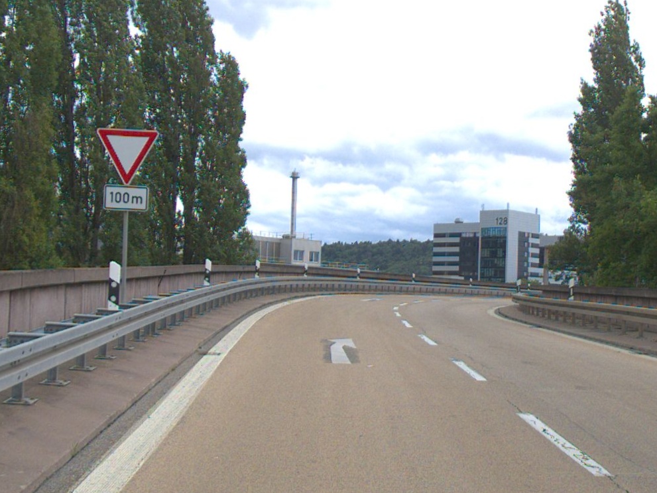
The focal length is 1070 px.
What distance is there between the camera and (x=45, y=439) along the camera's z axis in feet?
27.4

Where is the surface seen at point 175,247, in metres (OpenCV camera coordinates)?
(-8.31, 0.08, 59.34)

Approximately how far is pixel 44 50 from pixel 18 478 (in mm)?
40449

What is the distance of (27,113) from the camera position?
150 ft

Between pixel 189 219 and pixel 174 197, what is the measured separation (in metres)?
1.69

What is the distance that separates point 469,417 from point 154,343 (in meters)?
6.63

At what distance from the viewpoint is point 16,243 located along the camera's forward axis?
141 ft

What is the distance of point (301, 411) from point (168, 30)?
51.0m

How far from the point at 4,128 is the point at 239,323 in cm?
2484

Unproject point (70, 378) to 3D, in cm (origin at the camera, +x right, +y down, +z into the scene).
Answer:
(-277, 136, 1182)

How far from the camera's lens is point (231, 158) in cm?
5970

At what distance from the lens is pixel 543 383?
43.5 ft

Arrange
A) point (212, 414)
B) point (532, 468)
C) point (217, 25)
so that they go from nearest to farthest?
point (532, 468), point (212, 414), point (217, 25)

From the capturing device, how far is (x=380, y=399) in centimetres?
1142

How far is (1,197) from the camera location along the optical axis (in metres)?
42.2

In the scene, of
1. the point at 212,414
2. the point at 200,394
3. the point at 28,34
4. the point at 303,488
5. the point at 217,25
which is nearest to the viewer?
the point at 303,488

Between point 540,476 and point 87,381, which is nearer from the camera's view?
point 540,476

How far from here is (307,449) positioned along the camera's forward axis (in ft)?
27.9

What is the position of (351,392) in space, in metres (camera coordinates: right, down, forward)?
(0.27, 1.55, 12.00)

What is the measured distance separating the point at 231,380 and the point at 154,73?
4881 centimetres

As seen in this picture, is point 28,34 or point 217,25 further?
point 217,25

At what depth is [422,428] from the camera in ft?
31.4

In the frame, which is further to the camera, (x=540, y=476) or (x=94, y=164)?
(x=94, y=164)
